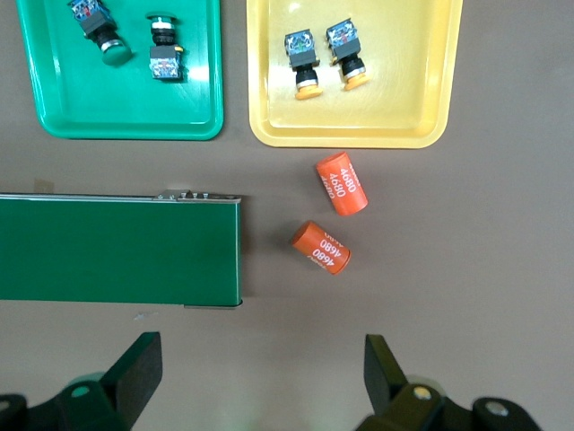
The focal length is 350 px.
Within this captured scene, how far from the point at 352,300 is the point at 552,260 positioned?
322 millimetres

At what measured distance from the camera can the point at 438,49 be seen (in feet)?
1.482

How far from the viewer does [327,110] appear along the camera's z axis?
48.6 centimetres

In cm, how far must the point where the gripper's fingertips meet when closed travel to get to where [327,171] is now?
33.7

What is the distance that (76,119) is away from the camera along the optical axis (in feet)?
1.610

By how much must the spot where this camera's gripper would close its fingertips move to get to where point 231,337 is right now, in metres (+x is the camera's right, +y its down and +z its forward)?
(-0.087, 0.144, 0.425)

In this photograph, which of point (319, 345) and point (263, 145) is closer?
point (263, 145)

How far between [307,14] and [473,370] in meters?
0.632

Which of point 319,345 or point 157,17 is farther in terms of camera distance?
point 319,345

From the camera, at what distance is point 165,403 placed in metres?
0.630

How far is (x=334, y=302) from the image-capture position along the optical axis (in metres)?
0.569

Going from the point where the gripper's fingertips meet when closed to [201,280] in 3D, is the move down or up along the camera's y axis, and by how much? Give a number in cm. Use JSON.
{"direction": "down", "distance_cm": 2.9}

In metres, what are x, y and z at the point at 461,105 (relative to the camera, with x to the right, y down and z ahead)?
(0.241, -0.156, 0.482)

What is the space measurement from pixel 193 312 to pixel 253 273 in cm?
12.6

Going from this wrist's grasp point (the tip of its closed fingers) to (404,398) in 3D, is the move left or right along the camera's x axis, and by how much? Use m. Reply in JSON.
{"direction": "right", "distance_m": 0.045}

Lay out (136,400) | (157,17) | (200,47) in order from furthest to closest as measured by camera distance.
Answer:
(200,47), (157,17), (136,400)

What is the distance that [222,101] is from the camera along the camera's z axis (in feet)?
1.587

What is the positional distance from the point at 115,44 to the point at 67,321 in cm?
45.1

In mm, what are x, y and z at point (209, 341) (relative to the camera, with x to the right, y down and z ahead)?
(-137, 213, 592)

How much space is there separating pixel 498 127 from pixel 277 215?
341 millimetres

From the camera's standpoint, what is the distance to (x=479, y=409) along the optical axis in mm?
96

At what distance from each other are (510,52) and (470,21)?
0.070 m

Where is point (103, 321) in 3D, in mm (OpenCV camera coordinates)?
(-314, 176, 583)

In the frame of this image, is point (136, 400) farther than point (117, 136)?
No

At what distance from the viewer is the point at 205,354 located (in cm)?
59.9

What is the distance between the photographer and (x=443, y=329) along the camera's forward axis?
582 mm

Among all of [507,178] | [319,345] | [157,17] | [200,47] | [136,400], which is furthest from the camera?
[319,345]
